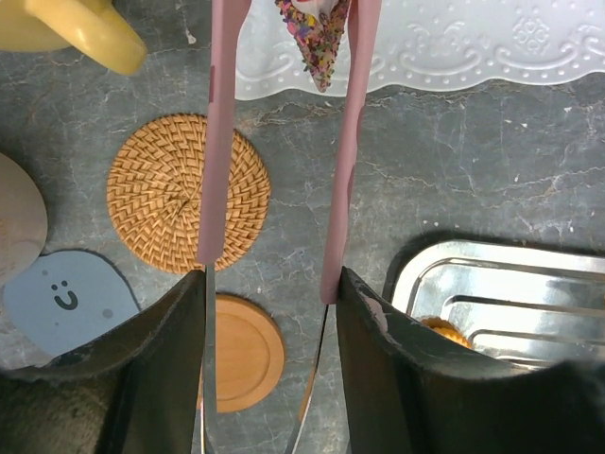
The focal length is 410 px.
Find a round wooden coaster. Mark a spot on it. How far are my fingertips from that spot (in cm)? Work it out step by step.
Where the fingertips would meet: at (271, 279), depth ≈ 14.9 cm
Round wooden coaster: at (249, 354), depth ≈ 27.7 cm
Forward = object depth - fingertip depth = 27.7 - 14.9 = 12.8 cm
Right of the fingertips ≈ -1.7 cm
Down from the fingertips ≈ 6.7 cm
Straight-line distance = sqrt(forward^2 + right^2 + down^2) = sqrt(12.8^2 + (-1.7)^2 + 6.7^2) = 14.5 cm
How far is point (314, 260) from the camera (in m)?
0.27
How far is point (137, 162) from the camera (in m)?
0.24
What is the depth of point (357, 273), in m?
0.27
